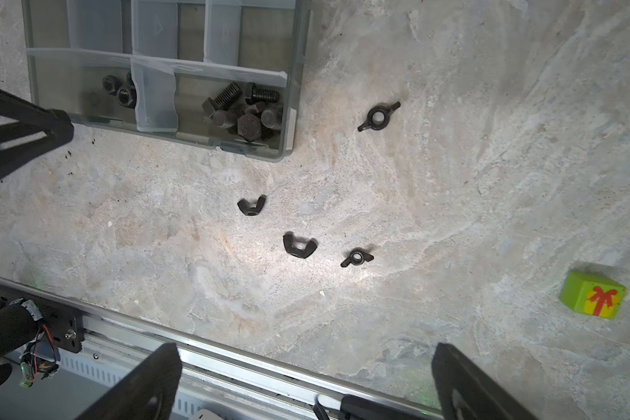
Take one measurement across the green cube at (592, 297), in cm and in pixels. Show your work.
Actual size ≈ 3.4 cm
Endpoints: (588, 314), (598, 274)
Size in the image = √((598 - 588)² + (314 - 274)²) = 41 px
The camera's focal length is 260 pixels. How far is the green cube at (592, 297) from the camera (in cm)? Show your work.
Depth = focal length × actual size / size in the image = 260 × 3.4 / 41 = 21.6 cm
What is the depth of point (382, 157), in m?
0.26
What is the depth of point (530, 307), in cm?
25.2
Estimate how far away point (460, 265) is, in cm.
26.1
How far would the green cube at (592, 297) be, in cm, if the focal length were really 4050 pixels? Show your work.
Depth = focal length × actual size / size in the image = 4050 × 3.4 / 41 = 335.9 cm
